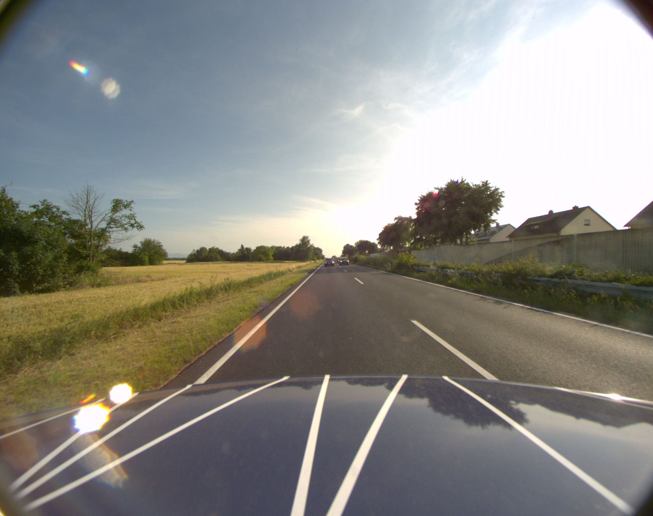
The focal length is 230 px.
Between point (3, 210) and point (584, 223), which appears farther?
point (584, 223)

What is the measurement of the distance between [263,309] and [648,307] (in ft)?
32.8

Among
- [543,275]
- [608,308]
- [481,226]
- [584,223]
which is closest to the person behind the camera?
[608,308]

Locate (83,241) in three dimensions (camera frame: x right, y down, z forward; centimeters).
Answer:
(-2527, -194, 2376)

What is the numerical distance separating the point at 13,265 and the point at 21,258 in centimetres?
74

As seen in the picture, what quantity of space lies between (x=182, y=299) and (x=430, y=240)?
50.1 metres

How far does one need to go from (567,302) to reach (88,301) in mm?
19175

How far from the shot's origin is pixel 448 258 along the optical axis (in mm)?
37555

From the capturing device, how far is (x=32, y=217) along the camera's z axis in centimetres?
1623

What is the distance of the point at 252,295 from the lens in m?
12.0

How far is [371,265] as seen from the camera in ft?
114

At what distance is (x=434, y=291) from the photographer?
34.2 feet

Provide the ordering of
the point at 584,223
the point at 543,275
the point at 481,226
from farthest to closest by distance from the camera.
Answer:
the point at 584,223, the point at 481,226, the point at 543,275

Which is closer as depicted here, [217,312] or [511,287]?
[217,312]

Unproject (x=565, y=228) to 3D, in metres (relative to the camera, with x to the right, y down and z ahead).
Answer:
(41.63, -5.57, 40.08)

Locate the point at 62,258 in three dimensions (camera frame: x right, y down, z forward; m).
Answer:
(-20.52, -0.17, 17.74)

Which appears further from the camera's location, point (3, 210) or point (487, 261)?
point (487, 261)

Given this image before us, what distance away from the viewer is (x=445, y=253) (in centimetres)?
3824

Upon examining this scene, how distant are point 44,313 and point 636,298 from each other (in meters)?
18.8

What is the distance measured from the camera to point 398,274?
19.9m

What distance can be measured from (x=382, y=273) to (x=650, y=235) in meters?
16.5

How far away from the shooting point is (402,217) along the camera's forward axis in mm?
77722

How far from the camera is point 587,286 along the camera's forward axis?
6.38 m
